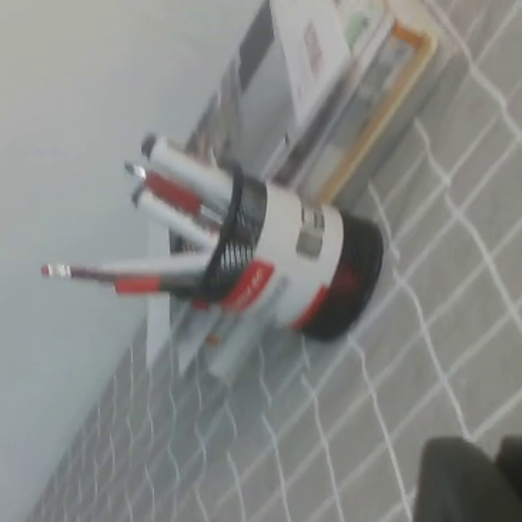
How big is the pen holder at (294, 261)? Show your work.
Actual size: about 9.8 cm
Opposite edges: (219, 235), (375, 288)
Apparent size = sqrt((375 - 219)^2 + (288 - 235)^2) = 165 px
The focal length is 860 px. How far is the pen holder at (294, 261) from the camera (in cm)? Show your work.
Depth = focal length * actual size / apparent size = 860 * 9.8 / 165 = 51.1 cm
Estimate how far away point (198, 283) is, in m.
0.50
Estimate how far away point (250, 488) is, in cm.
57.9
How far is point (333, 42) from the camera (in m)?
0.53
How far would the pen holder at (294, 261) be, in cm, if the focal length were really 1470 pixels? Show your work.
Depth = focal length * actual size / apparent size = 1470 * 9.8 / 165 = 87.3 cm
